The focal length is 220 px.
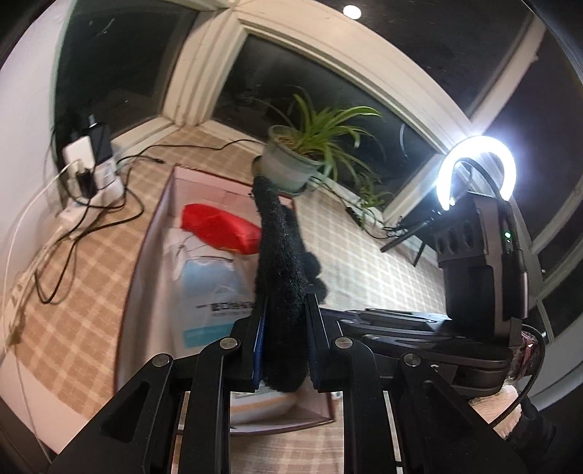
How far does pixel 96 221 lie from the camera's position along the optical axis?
9.95 inches

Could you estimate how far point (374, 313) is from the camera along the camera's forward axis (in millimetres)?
150

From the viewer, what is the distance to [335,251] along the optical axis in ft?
1.618

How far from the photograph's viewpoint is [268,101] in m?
0.529

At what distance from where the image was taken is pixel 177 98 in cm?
44.4

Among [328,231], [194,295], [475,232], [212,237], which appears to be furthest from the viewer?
[328,231]

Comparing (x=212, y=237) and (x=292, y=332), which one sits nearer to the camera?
(x=292, y=332)

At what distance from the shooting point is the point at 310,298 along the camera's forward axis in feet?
0.374

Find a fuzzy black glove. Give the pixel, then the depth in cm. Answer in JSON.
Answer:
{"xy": [281, 255], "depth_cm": 12.0}

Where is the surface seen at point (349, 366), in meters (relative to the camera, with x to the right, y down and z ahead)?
(0.021, 0.042, 0.066)

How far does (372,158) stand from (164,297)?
623mm

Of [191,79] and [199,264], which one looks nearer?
[199,264]

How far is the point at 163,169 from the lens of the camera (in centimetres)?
39.4

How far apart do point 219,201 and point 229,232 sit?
0.085m

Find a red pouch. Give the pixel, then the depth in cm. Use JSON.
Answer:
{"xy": [219, 228], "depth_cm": 27.2}

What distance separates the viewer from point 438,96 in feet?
1.256

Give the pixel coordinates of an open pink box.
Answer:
(146,255)

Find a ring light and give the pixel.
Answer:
(477, 171)

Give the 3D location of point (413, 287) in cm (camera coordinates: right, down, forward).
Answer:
(36.8, 13.0, 57.6)

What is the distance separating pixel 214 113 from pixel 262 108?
0.149m

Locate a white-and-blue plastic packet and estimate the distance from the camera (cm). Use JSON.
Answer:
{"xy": [208, 288], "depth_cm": 24.1}

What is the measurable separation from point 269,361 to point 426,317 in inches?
4.79

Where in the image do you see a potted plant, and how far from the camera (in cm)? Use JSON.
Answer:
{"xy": [292, 164], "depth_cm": 46.4}
